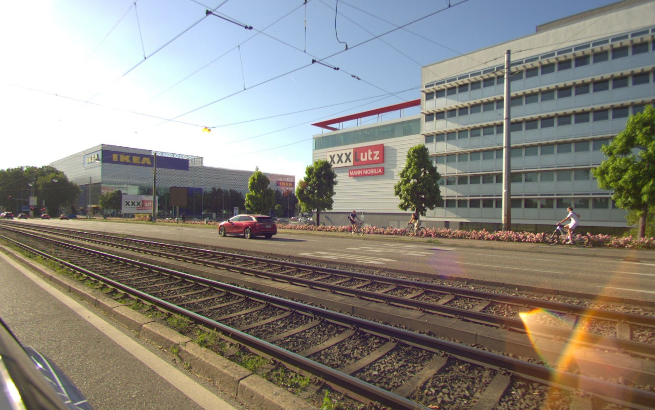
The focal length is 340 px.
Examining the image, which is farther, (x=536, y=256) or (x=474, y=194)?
(x=474, y=194)

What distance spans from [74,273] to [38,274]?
1.52 metres

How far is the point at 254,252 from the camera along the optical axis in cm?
1493

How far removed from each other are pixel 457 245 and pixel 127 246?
1716 centimetres

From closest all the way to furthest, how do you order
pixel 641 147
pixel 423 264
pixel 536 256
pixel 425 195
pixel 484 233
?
1. pixel 423 264
2. pixel 536 256
3. pixel 641 147
4. pixel 484 233
5. pixel 425 195

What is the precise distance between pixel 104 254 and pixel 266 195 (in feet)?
96.5

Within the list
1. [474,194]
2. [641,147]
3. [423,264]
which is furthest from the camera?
[474,194]

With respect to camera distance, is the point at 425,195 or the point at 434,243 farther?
the point at 425,195

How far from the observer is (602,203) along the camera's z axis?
4010 cm

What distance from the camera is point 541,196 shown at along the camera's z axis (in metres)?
44.4

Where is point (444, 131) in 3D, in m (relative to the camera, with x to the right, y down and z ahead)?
(18.65, -10.79, 52.05)

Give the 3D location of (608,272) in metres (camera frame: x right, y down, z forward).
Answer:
(8.40, 1.96, 9.98)

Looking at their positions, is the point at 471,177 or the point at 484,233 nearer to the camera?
the point at 484,233

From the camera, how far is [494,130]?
159 feet

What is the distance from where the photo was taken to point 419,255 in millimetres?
14186

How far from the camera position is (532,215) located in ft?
147

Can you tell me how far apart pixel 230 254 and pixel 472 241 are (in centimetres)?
1434

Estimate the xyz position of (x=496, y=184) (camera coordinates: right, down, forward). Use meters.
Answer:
(24.59, -2.60, 48.02)

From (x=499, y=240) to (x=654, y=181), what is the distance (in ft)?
23.9

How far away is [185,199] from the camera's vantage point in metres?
50.9

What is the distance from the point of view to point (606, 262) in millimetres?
12486

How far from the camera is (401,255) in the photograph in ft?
46.7

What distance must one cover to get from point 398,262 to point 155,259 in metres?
8.31
